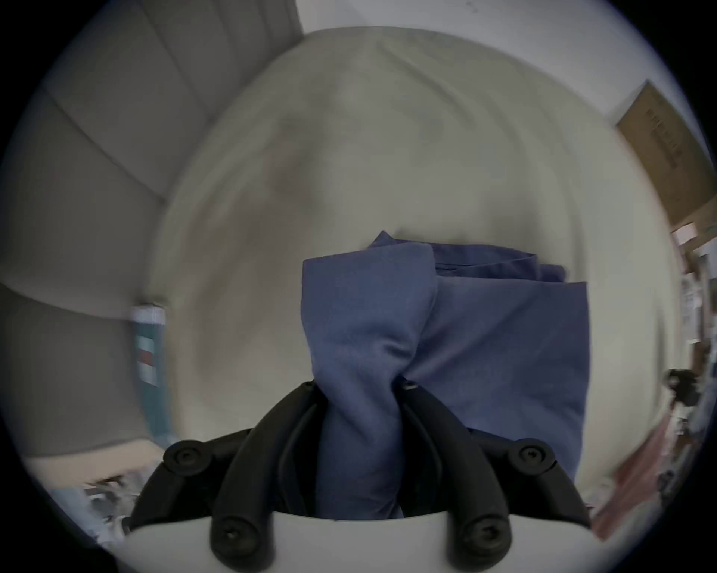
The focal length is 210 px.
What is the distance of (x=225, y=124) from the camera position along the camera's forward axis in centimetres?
22.7

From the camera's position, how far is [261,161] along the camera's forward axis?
0.186 meters

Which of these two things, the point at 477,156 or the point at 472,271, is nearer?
the point at 472,271

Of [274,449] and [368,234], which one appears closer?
[274,449]

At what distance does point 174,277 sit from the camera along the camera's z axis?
0.577 feet

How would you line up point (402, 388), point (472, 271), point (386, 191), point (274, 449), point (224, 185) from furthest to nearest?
1. point (224, 185)
2. point (386, 191)
3. point (472, 271)
4. point (402, 388)
5. point (274, 449)

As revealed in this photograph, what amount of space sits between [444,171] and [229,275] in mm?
210

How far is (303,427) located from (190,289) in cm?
19.0

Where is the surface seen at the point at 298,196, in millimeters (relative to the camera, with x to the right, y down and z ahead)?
(-52, -79, 168)

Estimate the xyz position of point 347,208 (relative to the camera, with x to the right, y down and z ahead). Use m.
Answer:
(-0.009, -0.062, 0.159)

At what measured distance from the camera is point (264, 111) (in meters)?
0.214

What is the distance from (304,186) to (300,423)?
17.6cm

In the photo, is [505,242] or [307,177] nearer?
[505,242]

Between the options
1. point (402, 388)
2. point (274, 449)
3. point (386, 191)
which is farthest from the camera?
point (386, 191)

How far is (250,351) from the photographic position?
153 millimetres

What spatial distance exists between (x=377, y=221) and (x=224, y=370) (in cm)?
17.8

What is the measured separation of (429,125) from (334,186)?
0.128 metres

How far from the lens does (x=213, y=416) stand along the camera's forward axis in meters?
0.143

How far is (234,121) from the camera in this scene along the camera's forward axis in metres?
0.223

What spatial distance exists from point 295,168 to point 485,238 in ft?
0.583

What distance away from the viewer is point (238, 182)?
18.4 cm

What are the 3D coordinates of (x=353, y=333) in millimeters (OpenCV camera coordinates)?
(-3, 22, 99)

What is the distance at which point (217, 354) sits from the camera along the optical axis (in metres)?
0.156
